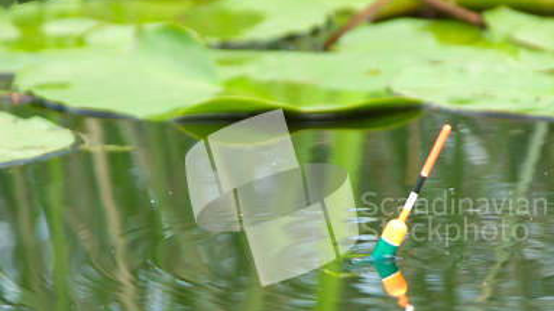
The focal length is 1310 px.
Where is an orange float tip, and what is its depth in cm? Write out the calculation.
Location: (436, 151)
Endpoints: (424, 177), (449, 125)
Size in pixels = sqrt((449 - 424)**2 + (177 - 125)**2) = 58 px
Actual size ~ 2.9 cm
Distance = focal length * actual size / size in pixels = 1310 * 2.9 / 58 = 65.5 cm
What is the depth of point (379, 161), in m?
0.81
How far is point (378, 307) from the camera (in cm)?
60.3
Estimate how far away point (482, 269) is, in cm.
64.3
